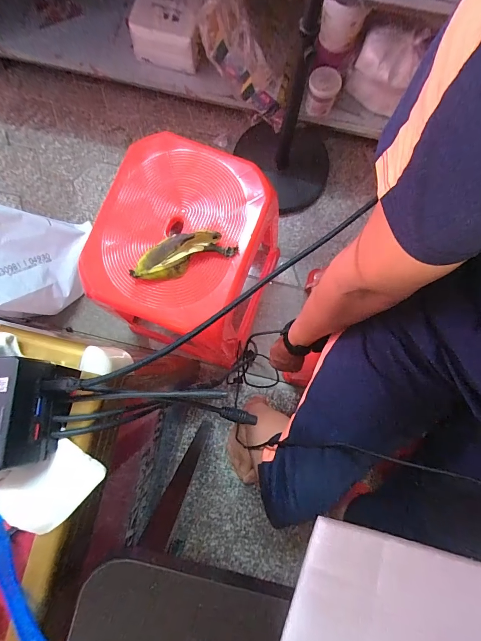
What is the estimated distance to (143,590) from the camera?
218 millimetres

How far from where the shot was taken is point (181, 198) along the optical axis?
537 mm

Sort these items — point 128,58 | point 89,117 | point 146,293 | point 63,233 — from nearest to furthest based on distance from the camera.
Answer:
point 146,293
point 63,233
point 128,58
point 89,117

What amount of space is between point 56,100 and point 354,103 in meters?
1.022

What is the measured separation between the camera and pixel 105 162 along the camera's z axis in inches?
42.17

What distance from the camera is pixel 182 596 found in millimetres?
216

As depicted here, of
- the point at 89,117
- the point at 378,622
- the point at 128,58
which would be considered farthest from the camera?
the point at 89,117

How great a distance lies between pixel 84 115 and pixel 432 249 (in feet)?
4.209

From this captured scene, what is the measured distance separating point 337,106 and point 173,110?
537 mm

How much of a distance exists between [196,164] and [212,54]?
539 millimetres

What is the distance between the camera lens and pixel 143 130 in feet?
3.588

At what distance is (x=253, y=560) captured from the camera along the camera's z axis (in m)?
0.905

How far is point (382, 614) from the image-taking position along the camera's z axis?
205mm

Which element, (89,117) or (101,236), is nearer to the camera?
(101,236)

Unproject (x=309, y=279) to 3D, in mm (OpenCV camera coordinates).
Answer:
(215, -128, 982)

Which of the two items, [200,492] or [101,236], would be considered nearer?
[101,236]

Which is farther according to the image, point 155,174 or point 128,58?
point 128,58

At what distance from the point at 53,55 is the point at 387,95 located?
106.7 centimetres

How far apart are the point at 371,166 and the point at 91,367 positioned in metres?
1.091

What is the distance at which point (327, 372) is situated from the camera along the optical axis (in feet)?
1.498

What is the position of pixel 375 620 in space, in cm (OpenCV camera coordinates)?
(8.7, 19.2, 20.4)

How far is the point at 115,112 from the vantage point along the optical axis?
1.079m

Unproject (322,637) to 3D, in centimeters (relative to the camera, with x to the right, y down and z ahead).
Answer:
(5.2, 20.1, 20.1)
